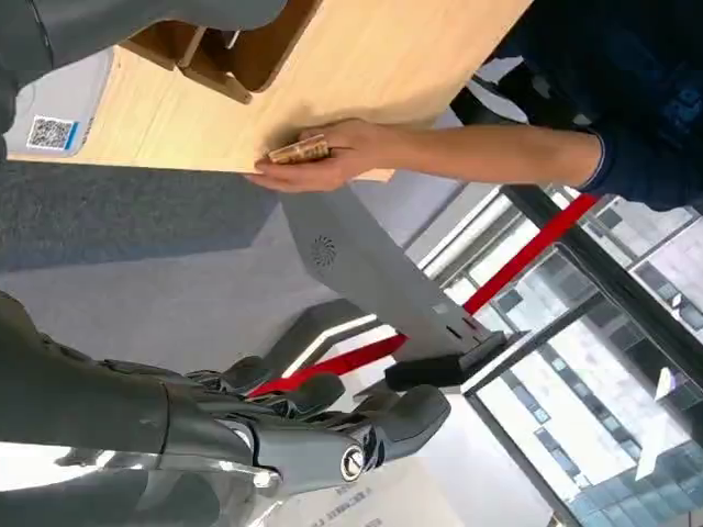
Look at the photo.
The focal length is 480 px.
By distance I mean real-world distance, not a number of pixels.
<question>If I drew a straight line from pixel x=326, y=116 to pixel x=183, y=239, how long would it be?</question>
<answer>That's roughly 153.3 centimetres.</answer>
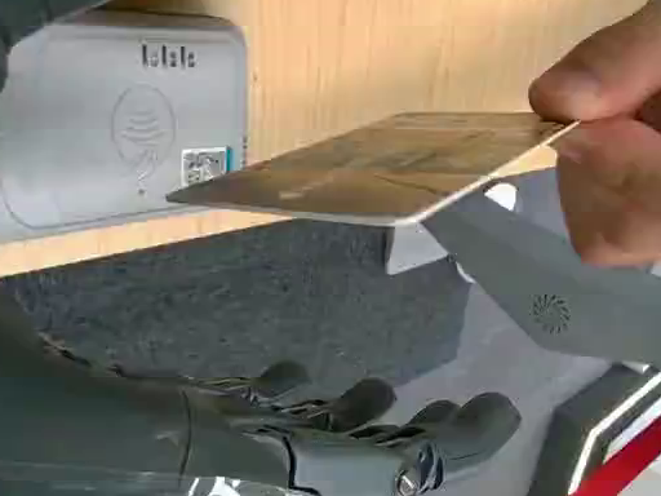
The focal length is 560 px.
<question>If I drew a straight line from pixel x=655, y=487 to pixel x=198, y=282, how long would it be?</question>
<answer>That's roughly 260.3 centimetres.</answer>
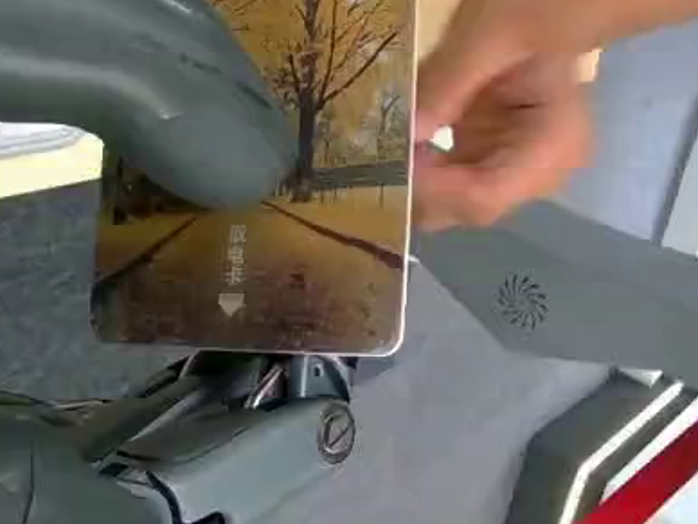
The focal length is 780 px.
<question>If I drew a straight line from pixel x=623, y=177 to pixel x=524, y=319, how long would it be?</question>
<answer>That's roughly 162.4 centimetres.</answer>
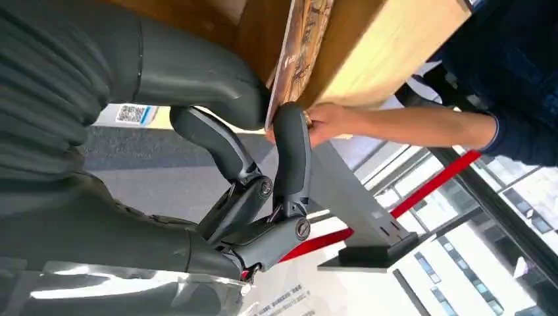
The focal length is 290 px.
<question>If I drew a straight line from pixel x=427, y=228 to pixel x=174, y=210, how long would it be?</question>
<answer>That's roughly 291.2 centimetres.</answer>
